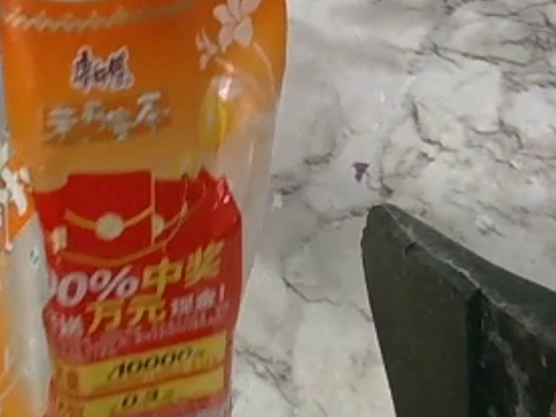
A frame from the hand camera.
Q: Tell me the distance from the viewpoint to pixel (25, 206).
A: about 130 mm
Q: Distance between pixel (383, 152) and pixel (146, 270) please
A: about 233 mm
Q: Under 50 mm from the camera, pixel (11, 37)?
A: no
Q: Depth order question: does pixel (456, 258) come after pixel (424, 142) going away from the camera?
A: no
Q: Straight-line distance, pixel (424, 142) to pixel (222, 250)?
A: about 218 mm
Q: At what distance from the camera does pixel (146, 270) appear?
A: about 140 mm
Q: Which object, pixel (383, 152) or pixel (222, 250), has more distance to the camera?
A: pixel (383, 152)
